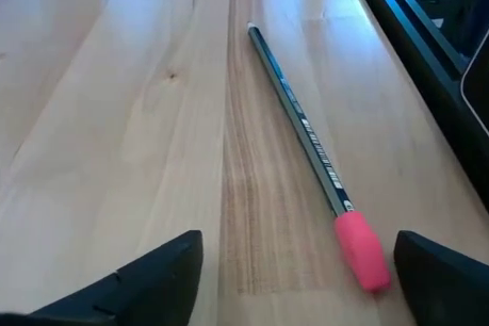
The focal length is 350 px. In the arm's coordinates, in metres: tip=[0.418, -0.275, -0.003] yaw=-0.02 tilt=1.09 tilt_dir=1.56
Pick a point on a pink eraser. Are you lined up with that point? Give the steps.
Pink eraser: pixel (361, 251)
Spot straight below the gripper: (297, 264)
Error right in the image ≈ 0.019 m
Error up in the image ≈ -0.002 m
Image right, in the arm's axes = (cos(yaw), sin(yaw)) = (cos(-0.02), sin(-0.02)) = (1.000, -0.020)
Image up, in the arm's axes = (-sin(yaw), cos(yaw)) = (0.020, 1.000)
Move = error right × image right + error up × image up = 0.019 × (1.000, -0.020) + (-0.002) × (0.020, 1.000) = (0.019, -0.002) m
Target = tip + move = (0.418, -0.275) + (0.019, -0.002) = (0.437, -0.277) m
Distance to move = √(0.019² + (-0.002)²) = 0.019 m
Lined up (within 0.02 m)? 0.019 < 0.02, so yes
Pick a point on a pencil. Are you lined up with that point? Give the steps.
Pencil: pixel (302, 125)
Spot straight below the gripper: (297, 264)
Error right in the image ≈ 0.006 m
Error up in the image ≈ 0.061 m
Image right, in the arm's axes = (cos(yaw), sin(yaw)) = (cos(-0.02), sin(-0.02)) = (1.000, -0.020)
Image up, in the arm's axes = (-sin(yaw), cos(yaw)) = (0.020, 1.000)
Move = error right × image right + error up × image up = 0.006 × (1.000, -0.020) + 0.061 × (0.020, 1.000) = (0.007, 0.061) m
Target = tip + move = (0.418, -0.275) + (0.007, 0.061) = (0.425, -0.214) m
Distance to move = √(0.007² + 0.061²) = 0.061 m
Lined up (within 0.02 m)? 0.061 ≥ 0.02, so no
